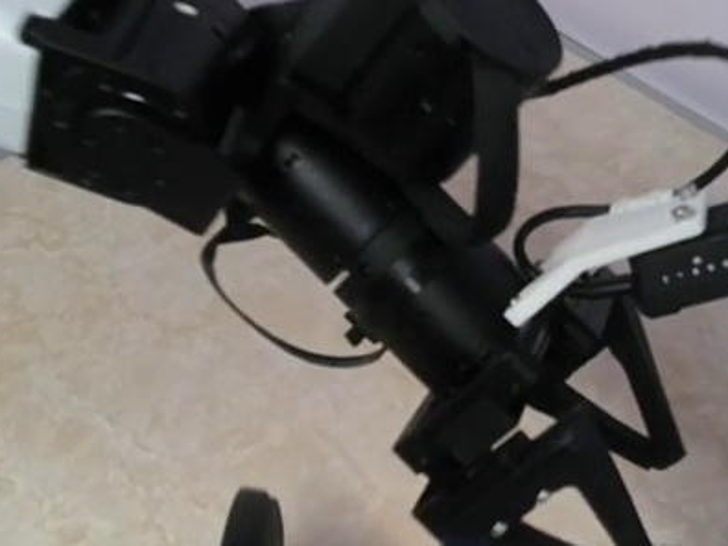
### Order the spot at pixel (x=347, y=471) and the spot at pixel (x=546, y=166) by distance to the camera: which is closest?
spot at pixel (x=347, y=471)

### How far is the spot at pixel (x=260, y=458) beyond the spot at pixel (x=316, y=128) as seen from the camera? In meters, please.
0.232

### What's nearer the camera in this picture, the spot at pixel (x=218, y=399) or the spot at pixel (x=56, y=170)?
spot at pixel (x=56, y=170)

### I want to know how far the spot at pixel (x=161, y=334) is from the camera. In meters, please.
0.636

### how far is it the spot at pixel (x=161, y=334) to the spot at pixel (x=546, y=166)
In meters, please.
0.318

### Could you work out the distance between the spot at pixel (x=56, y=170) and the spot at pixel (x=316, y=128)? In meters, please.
0.091

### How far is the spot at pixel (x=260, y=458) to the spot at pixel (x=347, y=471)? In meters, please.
0.053

